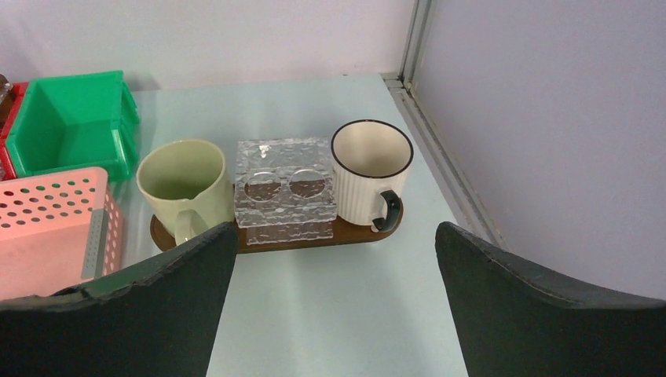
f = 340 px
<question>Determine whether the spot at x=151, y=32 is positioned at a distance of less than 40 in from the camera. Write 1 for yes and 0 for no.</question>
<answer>1</answer>
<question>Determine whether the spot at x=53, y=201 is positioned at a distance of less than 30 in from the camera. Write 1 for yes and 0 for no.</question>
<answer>1</answer>
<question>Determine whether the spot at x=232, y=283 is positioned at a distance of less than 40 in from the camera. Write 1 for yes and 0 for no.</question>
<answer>1</answer>
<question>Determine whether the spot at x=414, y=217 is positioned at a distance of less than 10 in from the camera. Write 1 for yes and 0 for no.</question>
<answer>0</answer>
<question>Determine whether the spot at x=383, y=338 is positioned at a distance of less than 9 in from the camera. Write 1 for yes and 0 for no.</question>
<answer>0</answer>
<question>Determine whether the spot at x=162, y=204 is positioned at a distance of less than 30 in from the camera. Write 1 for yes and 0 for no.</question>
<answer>1</answer>
